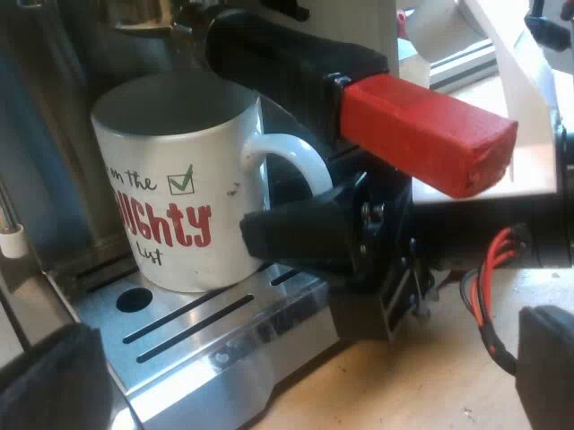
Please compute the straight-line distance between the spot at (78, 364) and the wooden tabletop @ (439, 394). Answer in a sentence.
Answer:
The segment joining the spot at (78, 364) and the wooden tabletop @ (439, 394) has a length of 23.5 cm.
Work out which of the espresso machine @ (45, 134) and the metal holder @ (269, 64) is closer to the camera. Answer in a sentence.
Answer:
Between the espresso machine @ (45, 134) and the metal holder @ (269, 64), the lens is nearest to the metal holder.
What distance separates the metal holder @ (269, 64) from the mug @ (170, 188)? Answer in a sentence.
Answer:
The real-world distance between the metal holder @ (269, 64) and the mug @ (170, 188) is approximately 9.4 cm.
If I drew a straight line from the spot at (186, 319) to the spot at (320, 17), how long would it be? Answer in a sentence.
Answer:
The actual distance between the spot at (186, 319) and the spot at (320, 17) is close to 20.6 cm.
